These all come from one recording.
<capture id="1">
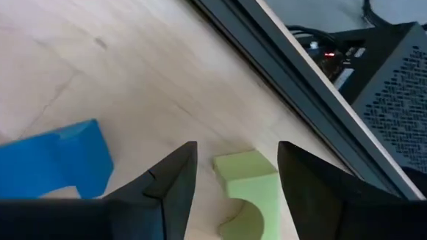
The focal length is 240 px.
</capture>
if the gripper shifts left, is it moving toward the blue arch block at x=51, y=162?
yes

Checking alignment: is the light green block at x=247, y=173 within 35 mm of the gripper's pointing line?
yes

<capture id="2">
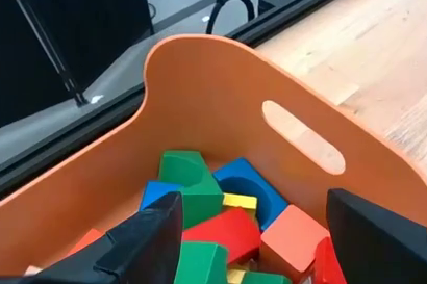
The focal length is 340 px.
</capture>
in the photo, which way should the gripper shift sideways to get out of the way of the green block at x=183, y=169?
right

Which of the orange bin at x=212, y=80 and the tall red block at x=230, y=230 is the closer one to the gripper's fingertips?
tall red block

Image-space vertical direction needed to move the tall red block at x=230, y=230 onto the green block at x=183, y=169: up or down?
up

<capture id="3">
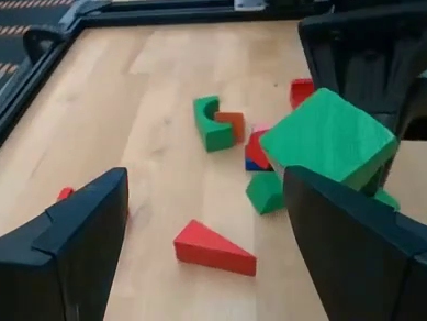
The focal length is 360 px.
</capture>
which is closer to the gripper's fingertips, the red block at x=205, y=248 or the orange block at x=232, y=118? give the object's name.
red block

